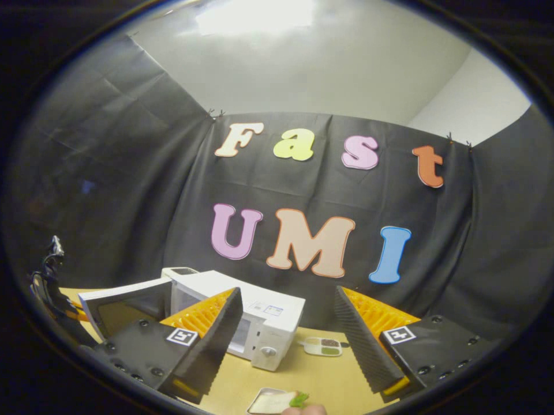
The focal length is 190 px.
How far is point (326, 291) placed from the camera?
2.345 feet

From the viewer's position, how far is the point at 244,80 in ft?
5.209

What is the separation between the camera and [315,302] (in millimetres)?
714

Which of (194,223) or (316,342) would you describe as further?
(194,223)

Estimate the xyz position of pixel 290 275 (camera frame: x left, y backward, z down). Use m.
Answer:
(-0.057, -0.772, 0.346)

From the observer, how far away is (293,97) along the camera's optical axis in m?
1.838

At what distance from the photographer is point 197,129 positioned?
109.1 cm

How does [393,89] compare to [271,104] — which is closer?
[393,89]

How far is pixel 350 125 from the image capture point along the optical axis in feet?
2.952

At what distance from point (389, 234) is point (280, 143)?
77.3cm

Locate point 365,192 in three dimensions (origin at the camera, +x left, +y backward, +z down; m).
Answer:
(-0.402, -0.778, -0.082)

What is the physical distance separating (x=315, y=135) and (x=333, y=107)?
1430mm

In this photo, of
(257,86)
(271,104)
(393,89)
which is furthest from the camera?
(271,104)

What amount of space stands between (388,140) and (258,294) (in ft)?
3.383

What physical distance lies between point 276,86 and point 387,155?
1.666 meters

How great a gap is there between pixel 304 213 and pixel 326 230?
5.16 inches

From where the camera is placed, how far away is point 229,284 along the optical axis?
0.601 meters

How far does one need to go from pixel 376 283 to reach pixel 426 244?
321 mm

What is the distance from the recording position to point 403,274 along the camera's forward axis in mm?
636

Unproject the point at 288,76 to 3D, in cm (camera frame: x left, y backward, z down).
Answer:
(-8.7, -152.2, -160.6)

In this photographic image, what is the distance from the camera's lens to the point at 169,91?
0.838 metres

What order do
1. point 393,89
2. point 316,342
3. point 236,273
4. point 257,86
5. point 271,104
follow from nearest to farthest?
point 316,342 < point 236,273 < point 393,89 < point 257,86 < point 271,104

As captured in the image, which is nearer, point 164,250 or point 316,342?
point 316,342
